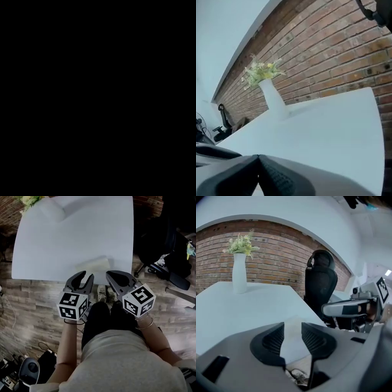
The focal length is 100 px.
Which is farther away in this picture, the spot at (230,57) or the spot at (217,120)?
the spot at (217,120)

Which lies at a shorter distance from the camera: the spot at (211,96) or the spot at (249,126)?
the spot at (249,126)

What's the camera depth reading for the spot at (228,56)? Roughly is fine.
89 cm

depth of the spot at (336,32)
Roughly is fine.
54 cm

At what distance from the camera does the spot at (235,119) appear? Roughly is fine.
192 cm

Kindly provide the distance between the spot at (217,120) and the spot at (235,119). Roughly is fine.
117 cm

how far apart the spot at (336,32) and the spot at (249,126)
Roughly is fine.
83 cm

